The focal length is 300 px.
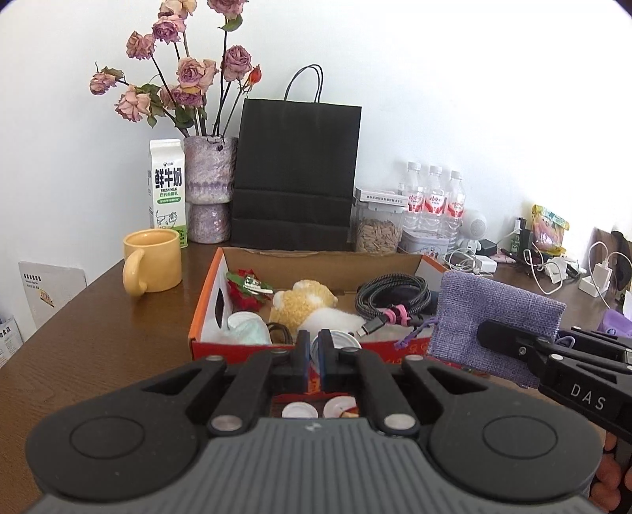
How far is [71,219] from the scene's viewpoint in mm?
694

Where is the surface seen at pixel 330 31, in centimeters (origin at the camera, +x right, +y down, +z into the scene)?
(4.0, -58.2, 56.9)

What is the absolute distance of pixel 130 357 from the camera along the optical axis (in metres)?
0.266

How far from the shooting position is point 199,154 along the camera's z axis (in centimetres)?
55.4

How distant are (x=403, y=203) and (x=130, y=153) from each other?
70.4cm

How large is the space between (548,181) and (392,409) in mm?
1049

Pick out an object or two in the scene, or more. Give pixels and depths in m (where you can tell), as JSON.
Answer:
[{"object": "orange cardboard box", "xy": [205, 300], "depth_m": 0.264}, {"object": "yellow mug", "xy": [152, 261], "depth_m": 0.385}, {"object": "brown table", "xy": [98, 336], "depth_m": 0.284}, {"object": "red rose", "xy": [243, 290], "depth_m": 0.379}, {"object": "coiled braided cable", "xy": [391, 296]}, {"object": "milk carton", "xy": [166, 189], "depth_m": 0.535}]

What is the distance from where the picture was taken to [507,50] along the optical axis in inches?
22.49

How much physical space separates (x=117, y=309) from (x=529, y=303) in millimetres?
460

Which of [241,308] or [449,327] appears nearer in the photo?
[449,327]

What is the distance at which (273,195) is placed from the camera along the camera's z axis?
61.1 cm

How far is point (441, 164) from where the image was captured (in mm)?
703

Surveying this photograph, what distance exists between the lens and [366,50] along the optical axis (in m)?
0.592

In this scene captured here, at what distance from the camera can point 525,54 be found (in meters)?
0.570

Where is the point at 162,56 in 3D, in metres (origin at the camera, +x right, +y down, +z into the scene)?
(-0.399, -0.546, 0.557)

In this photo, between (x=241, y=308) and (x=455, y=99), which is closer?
(x=241, y=308)

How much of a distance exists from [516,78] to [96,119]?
1.255 meters

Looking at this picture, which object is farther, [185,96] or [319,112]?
[319,112]
